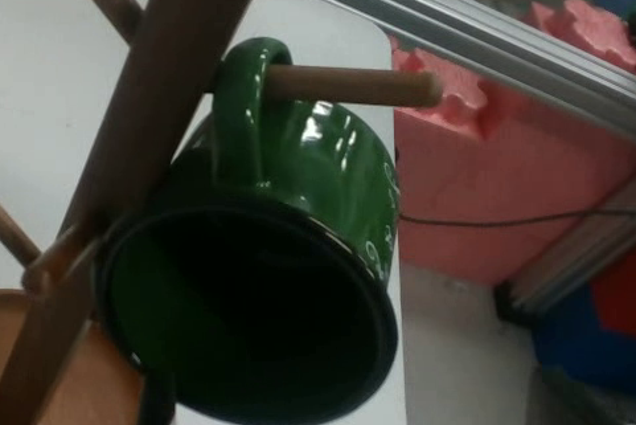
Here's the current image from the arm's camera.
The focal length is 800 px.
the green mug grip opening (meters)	0.079
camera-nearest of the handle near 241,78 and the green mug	handle
